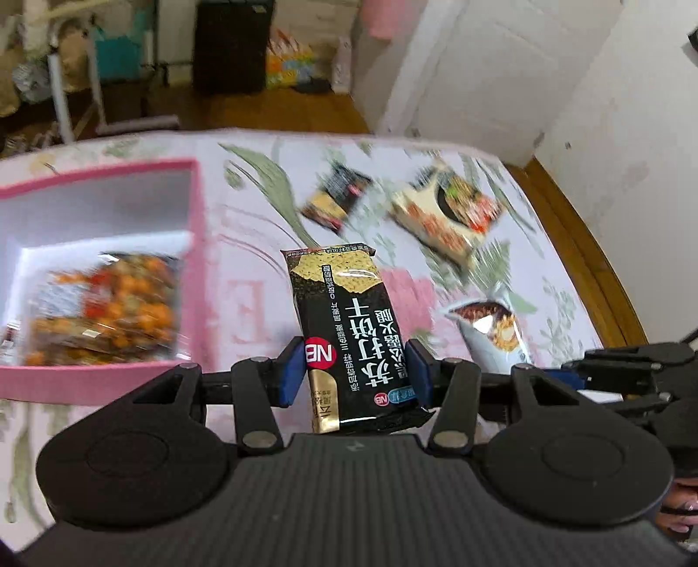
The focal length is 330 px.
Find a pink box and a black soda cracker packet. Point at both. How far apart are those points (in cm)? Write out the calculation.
Pink box: at (98, 196), depth ≈ 26.4 cm
Black soda cracker packet: at (333, 201), depth ≈ 42.0 cm
Gap in the image plane ≈ 24.8 cm
Depth gap = 42.0 - 26.4 = 15.6 cm
Total distance = √(gap in the image plane² + depth gap²) = √(24.8² + 15.6²) = 29.3 cm
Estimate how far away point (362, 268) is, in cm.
18.8
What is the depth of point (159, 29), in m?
1.031
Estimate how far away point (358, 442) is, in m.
0.061
